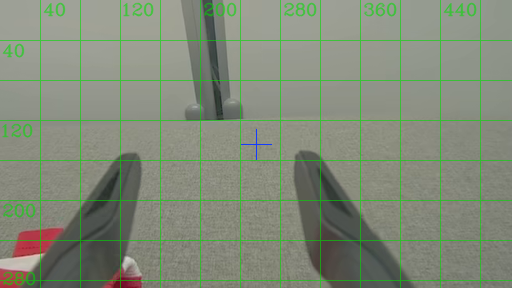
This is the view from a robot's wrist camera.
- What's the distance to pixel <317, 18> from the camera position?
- 65.7 cm.
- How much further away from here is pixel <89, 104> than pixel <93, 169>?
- 37.6 cm.
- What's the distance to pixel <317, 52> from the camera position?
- 69.1 cm.
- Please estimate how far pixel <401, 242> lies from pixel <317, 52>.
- 47.7 cm.
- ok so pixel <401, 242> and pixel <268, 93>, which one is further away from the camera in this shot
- Pixel <268, 93>.
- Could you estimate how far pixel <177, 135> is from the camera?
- 40.7 cm.
